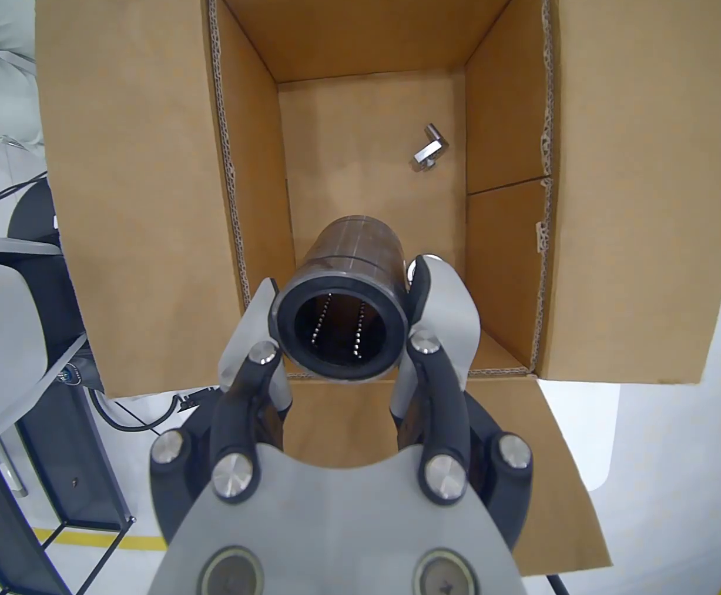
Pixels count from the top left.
[request] In this picture, how far from the camera is the steel linear bearing @ 350,253?
[reply] Approximately 10 centimetres
[request] Guess how far the point at 433,504 is from the lens.
[reply] Approximately 5 centimetres
[request] From this vantage point, how far off is the open cardboard box @ 507,100?
[reply] Approximately 22 centimetres
[request] At what distance from the camera does the point at 97,404 appear?
[reply] Approximately 101 centimetres
[request] Find the distance between the point at 124,197 and the camera.
[reply] Approximately 18 centimetres
